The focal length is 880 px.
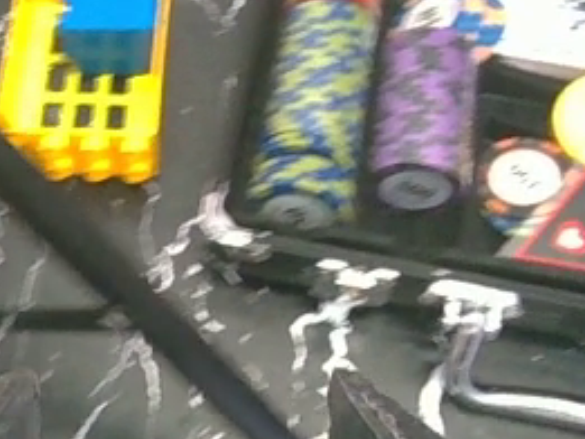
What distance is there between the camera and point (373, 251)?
1.076 ft

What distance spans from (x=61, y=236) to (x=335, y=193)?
160 millimetres

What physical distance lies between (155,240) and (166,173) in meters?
0.033

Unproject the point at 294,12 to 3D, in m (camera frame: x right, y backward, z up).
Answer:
(0.000, -0.375, 0.086)

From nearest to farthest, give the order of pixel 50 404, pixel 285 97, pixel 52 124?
pixel 50 404, pixel 285 97, pixel 52 124

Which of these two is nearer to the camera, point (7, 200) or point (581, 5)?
point (7, 200)

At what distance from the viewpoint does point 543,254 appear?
13.87 inches

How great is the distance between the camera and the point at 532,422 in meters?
0.343

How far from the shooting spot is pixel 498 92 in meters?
0.401

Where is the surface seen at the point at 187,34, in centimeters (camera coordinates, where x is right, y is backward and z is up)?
(-5.0, -41.5, 8.6)

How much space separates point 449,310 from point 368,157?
68 mm

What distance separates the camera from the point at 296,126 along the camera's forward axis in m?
0.340

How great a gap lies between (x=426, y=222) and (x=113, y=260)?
7.50 inches

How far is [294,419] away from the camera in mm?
332

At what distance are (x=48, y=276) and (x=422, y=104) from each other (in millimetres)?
163

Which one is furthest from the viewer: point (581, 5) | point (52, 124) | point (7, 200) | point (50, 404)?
point (581, 5)

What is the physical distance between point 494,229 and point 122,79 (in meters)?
0.174

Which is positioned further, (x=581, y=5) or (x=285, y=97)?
(x=581, y=5)

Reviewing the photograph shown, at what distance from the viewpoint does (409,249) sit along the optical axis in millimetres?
329

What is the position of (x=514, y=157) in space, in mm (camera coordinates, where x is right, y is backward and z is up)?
(91, -381, 25)

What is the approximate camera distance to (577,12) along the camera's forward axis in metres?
0.408

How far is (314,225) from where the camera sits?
33.9 centimetres

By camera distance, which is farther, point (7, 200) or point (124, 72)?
point (124, 72)
